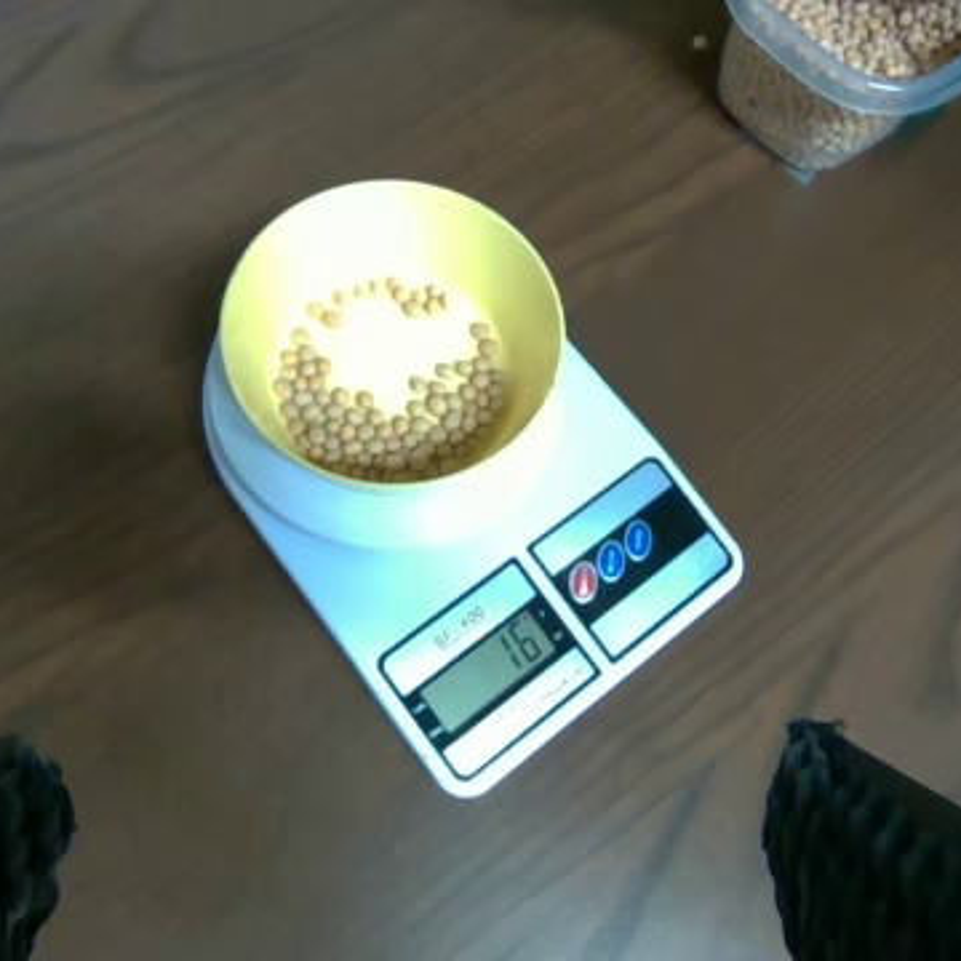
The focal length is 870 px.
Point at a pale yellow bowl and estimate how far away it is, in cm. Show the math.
Pixel: (377, 228)
Edge pixels: (277, 220), (504, 446)
Size in pixels = √((504 − 277)² + (446 − 220)²) = 320 px
Physical size ≈ 11.7 cm
Distance = focal length × physical size / size in pixels = 870 × 11.7 / 320 = 31.8 cm
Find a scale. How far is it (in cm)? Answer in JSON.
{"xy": [497, 625], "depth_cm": 33.2}
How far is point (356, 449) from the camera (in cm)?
32.7
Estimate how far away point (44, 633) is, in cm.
33.8
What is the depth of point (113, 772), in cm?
32.3
